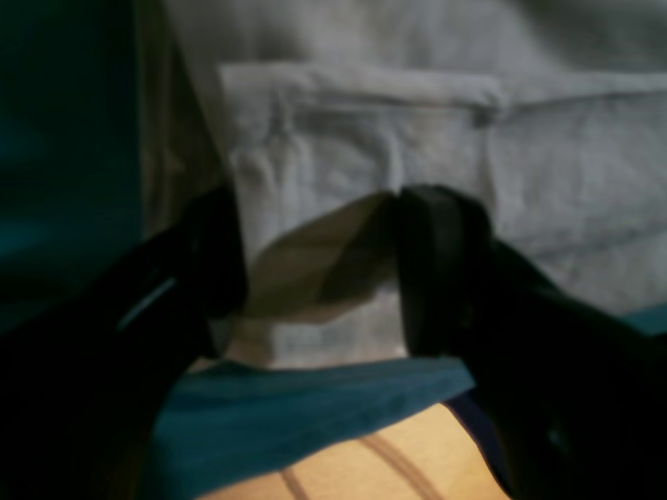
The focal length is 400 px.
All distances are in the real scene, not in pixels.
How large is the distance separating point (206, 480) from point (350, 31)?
157mm

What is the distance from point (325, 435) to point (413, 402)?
3.9 centimetres

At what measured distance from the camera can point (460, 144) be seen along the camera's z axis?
0.392 feet

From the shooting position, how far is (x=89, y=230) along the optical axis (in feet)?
0.389

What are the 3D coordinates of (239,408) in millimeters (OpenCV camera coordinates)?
(-34, 58, 145)

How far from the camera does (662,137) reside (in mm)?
139

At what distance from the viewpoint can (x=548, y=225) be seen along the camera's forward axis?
0.131m

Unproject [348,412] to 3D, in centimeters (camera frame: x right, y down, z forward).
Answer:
(0.6, 6.4, 15.8)

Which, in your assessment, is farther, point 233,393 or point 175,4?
point 233,393

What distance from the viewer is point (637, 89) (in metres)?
0.135

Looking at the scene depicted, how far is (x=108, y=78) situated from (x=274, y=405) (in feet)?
0.392

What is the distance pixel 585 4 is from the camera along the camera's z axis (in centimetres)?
12.6

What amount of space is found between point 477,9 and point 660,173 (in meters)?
0.088

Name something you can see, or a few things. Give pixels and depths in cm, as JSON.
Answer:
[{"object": "T-shirt", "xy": [590, 164], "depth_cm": 13.2}]

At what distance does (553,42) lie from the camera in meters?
0.126

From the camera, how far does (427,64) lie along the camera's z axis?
0.381ft

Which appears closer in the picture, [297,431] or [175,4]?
[175,4]
